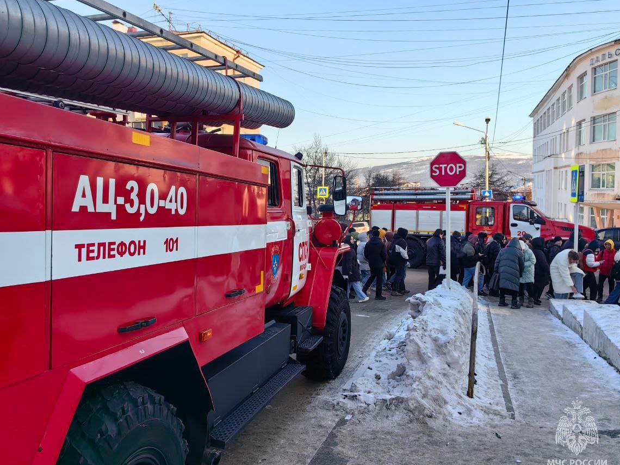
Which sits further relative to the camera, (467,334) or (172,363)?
(467,334)

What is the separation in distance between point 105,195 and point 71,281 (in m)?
0.46

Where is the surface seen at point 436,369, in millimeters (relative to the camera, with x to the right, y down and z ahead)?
(1362, 1473, 5495)

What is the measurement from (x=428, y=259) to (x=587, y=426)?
8.95 m

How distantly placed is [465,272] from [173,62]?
12115mm

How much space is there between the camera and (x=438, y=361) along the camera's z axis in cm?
566

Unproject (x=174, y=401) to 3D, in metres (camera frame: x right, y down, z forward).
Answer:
(-0.89, 1.11, 3.31)

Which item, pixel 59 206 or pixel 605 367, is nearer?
pixel 59 206

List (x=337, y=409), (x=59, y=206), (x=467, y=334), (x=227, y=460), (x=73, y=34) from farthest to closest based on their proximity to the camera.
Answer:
(x=467, y=334) > (x=337, y=409) > (x=227, y=460) > (x=73, y=34) > (x=59, y=206)

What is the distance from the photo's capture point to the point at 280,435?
15.5 ft

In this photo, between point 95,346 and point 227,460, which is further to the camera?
point 227,460

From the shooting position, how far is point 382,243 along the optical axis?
13121mm

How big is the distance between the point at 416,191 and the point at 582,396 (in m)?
15.7

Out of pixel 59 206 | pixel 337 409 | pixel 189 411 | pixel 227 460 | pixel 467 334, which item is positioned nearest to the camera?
pixel 59 206

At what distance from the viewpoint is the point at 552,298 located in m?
12.4

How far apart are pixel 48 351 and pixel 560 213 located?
157ft

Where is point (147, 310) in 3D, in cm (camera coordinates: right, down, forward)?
(-91, 44, 280)

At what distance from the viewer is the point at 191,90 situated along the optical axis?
3841 millimetres

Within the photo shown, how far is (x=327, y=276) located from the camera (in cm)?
619

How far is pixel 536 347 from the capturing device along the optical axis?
799cm

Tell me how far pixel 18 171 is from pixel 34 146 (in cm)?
14

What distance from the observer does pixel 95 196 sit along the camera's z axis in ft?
7.92

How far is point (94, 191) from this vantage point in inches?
95.0
